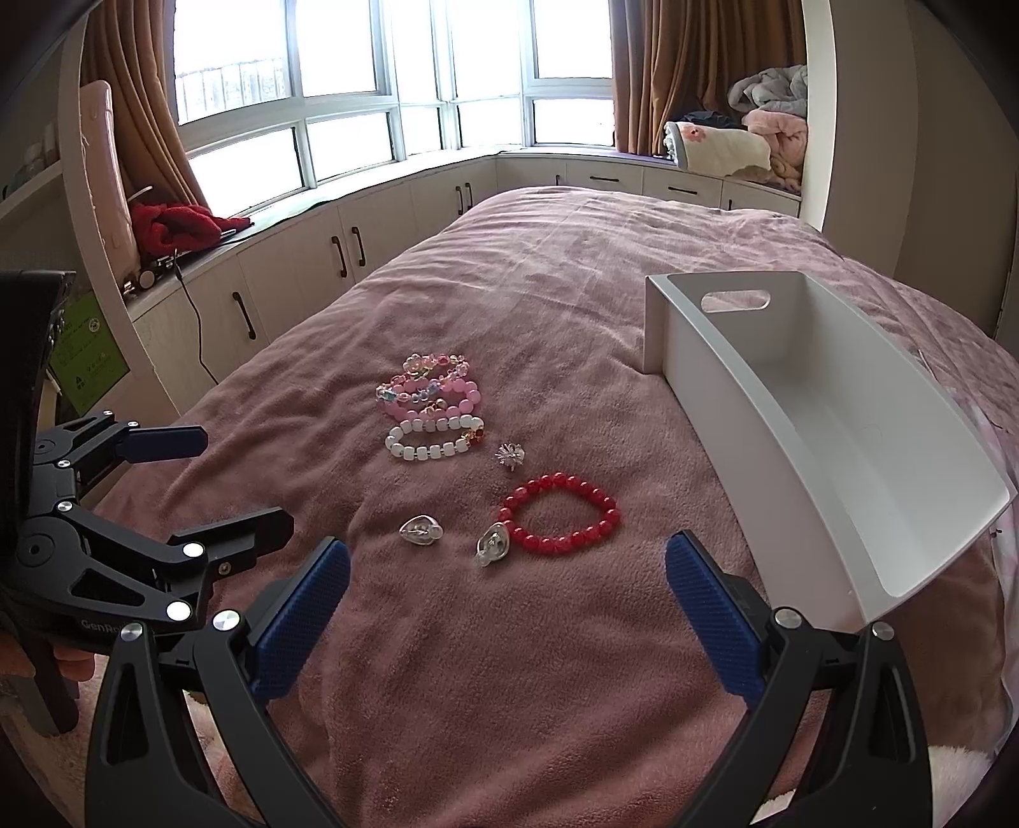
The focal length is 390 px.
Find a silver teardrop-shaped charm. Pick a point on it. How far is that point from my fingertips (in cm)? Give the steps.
Where the fingertips would meet: at (512, 531), depth ~ 12.9 cm
Silver teardrop-shaped charm: at (493, 543), depth ~ 22.9 cm
Forward = object depth - fingertip depth = 22.9 - 12.9 = 10.0 cm
Right of the fingertips ~ -1.1 cm
Down from the fingertips ~ 3.6 cm
Distance = sqrt(forward**2 + right**2 + down**2) = sqrt(10.0**2 + (-1.1)**2 + 3.6**2) = 10.7 cm
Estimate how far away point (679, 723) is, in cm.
14.2
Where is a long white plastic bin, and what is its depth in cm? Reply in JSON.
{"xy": [829, 407], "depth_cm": 27.1}
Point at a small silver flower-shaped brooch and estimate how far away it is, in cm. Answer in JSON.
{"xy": [511, 453], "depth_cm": 27.9}
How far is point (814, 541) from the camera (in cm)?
12.9
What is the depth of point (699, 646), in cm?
17.0
